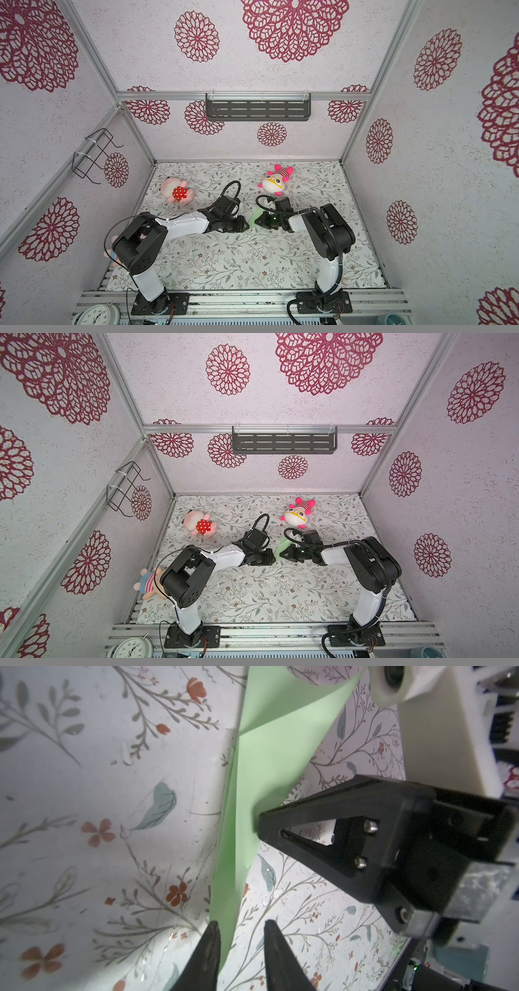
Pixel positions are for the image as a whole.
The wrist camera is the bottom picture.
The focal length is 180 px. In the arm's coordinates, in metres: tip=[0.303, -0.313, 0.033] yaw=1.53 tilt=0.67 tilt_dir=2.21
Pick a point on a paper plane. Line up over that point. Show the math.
Paper plane: at (261, 764)
Spot straight below the gripper: (223, 912)
Offset right in the picture ≈ 0.034 m
Offset up in the picture ≈ 0.090 m
Picture right, in the arm's axes = (cos(yaw), sin(yaw)) = (cos(1.53), sin(1.53)) = (0.041, 0.999)
Picture up, in the arm's axes = (-sin(yaw), cos(yaw)) = (-0.999, 0.041)
Move = offset right × picture right + offset up × picture up = 0.034 × (0.041, 0.999) + 0.090 × (-0.999, 0.041) = (-0.089, 0.038) m
Goal = tip + move = (0.303, -0.313) + (-0.089, 0.038) = (0.214, -0.275) m
Distance to move = √((-0.089)² + 0.038²) = 0.097 m
Lined up to begin with (within 0.02 m)? 0.097 ≥ 0.02, so no
